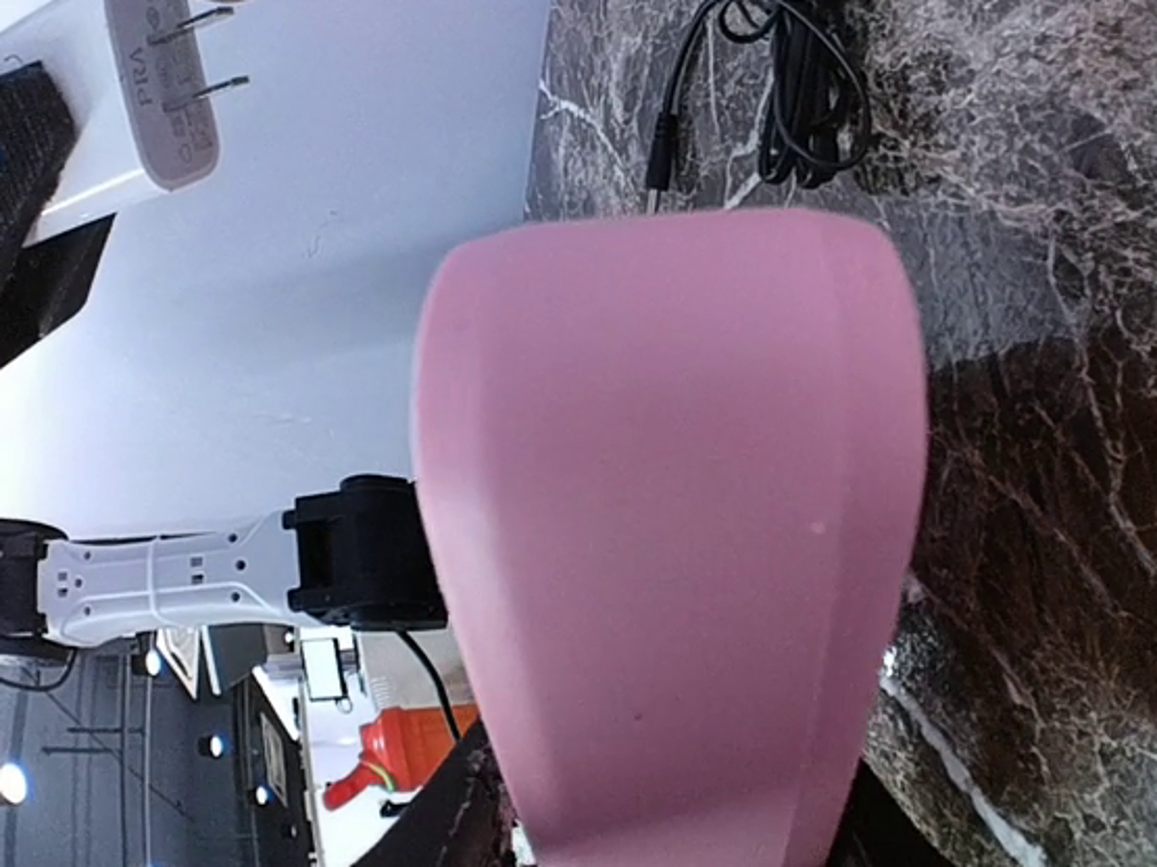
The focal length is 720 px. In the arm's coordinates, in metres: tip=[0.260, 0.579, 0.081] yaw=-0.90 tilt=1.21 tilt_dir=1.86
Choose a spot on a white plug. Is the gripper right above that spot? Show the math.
White plug: at (117, 46)
Spot straight below the gripper: (974, 642)
Offset right in the image ≈ -0.031 m
Offset up in the image ≈ 0.105 m
Image right, in the arm's axes = (cos(yaw), sin(yaw)) = (cos(-0.90), sin(-0.90)) = (0.622, -0.783)
Image up, in the arm's axes = (-sin(yaw), cos(yaw)) = (0.783, 0.622)
Move = offset right · image right + offset up · image up = -0.031 · (0.622, -0.783) + 0.105 · (0.783, 0.622) = (0.063, 0.090) m
New position = tip + move = (0.260, 0.579) + (0.063, 0.090) = (0.323, 0.669) m
Length of the move = √(0.063² + 0.090²) = 0.110 m
Lined up (within 0.02 m)? 0.110 ≥ 0.02, so no
